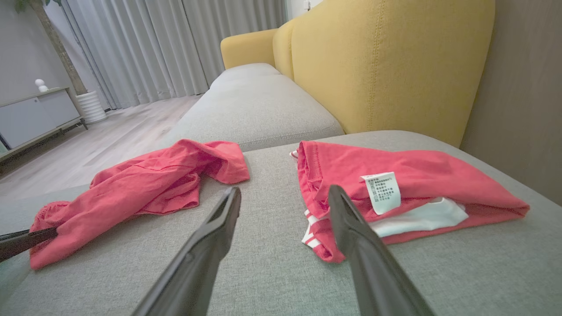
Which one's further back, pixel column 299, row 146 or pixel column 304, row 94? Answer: Pixel column 304, row 94.
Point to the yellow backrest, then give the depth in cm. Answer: column 386, row 66, 47.1cm
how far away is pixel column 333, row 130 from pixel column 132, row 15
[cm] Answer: 377.1cm.
